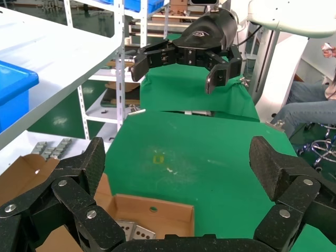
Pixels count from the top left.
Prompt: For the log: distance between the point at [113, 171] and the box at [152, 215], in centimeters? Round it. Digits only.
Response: 18

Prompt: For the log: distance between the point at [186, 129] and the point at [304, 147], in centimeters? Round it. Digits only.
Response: 180

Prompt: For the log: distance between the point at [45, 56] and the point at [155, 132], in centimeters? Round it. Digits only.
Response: 41

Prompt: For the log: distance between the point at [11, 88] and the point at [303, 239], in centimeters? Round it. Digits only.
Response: 63

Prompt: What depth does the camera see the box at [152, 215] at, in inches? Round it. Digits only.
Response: 21

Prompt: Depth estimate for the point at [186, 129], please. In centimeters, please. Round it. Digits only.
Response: 83

